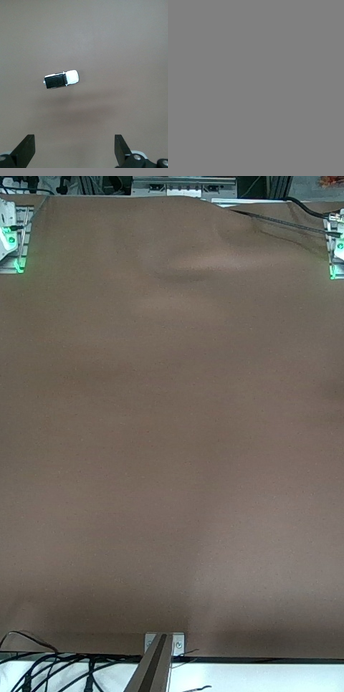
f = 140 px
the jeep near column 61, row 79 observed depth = 50.0cm
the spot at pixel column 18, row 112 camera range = 56.1cm
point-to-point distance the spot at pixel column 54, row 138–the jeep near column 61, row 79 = 26.8cm
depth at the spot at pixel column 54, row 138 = 58.1cm
